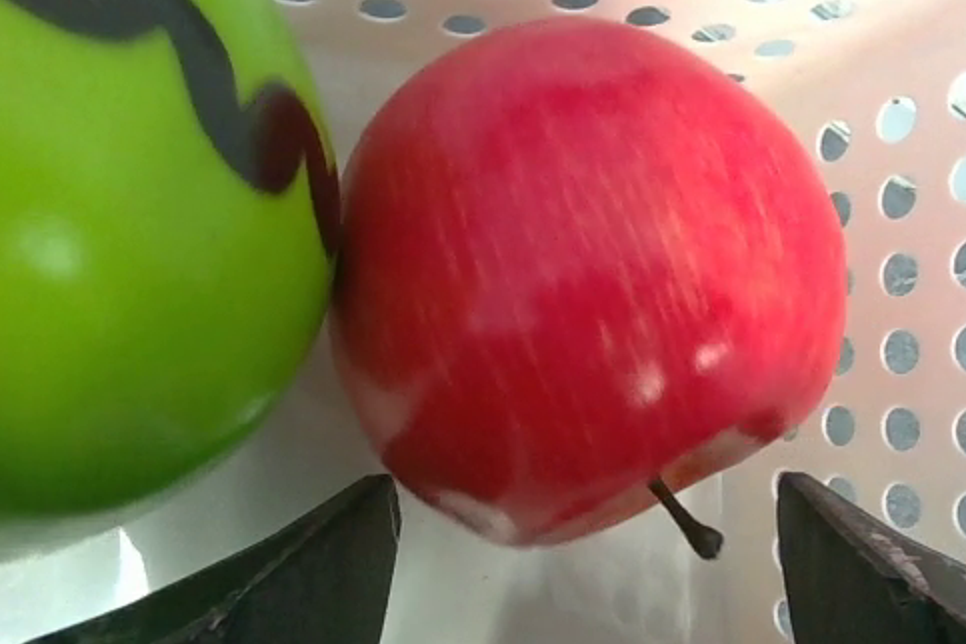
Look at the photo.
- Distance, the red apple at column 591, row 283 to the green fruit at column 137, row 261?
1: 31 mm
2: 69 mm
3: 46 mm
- 3: 46 mm
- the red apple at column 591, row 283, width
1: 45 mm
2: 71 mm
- 2: 71 mm
